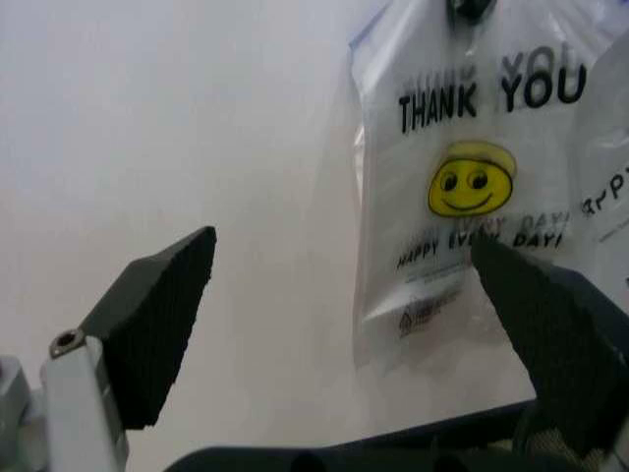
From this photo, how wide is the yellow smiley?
Roughly 10 centimetres.

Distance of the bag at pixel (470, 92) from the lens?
Roughly 39 centimetres.

